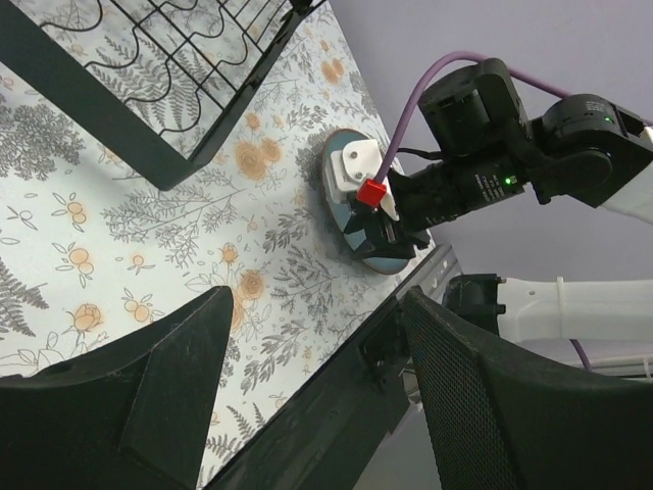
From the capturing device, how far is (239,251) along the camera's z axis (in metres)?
0.395

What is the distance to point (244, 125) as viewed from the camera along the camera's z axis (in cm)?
45.3

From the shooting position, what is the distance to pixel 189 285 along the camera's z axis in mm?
343

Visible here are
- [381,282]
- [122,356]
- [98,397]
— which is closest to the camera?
[98,397]

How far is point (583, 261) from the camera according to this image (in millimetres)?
679

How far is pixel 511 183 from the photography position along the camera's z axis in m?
0.342

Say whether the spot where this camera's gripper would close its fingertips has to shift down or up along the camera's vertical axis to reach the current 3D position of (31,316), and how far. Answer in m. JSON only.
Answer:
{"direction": "down", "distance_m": 0.025}

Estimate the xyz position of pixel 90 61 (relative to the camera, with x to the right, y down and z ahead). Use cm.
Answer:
(-19.1, -15.7, 33.2)

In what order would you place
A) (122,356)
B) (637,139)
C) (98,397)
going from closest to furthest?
1. (98,397)
2. (122,356)
3. (637,139)

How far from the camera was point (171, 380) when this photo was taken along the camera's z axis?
0.093m

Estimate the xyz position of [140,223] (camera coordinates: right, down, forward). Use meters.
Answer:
(-0.146, -0.021, 0.326)

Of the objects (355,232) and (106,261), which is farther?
(355,232)

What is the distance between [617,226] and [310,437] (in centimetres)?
59.0

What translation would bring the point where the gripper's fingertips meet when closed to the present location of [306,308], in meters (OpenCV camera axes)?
(-0.012, 0.048, 0.295)

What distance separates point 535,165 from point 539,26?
435 millimetres

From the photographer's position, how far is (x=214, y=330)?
0.423 ft

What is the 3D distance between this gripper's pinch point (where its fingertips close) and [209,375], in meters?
0.047

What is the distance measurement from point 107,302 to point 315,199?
0.944ft

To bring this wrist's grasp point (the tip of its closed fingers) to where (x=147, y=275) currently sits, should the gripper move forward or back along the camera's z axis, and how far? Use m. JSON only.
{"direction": "forward", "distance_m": 0.168}

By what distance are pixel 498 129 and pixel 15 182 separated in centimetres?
35.8

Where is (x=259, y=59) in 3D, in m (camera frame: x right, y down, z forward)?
(-0.069, -0.223, 0.470)

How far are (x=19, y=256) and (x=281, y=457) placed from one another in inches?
10.49

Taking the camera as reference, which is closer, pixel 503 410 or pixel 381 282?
pixel 503 410

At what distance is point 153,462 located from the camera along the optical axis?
8.3cm

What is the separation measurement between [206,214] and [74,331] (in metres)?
0.153

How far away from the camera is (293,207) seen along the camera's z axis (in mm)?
476

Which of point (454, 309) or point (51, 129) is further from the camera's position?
point (454, 309)
